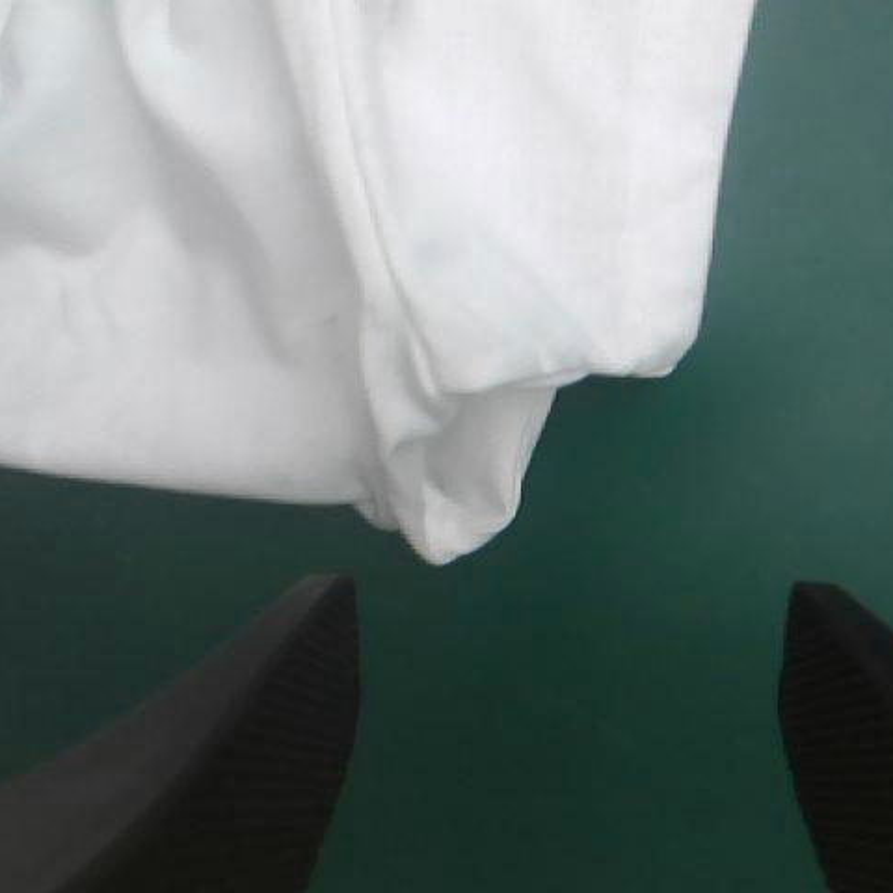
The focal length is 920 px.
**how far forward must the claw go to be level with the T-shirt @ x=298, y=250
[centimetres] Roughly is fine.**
10 cm.

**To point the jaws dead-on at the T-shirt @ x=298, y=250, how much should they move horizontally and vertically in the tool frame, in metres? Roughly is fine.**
Left: 0.06 m / up: 0.03 m.

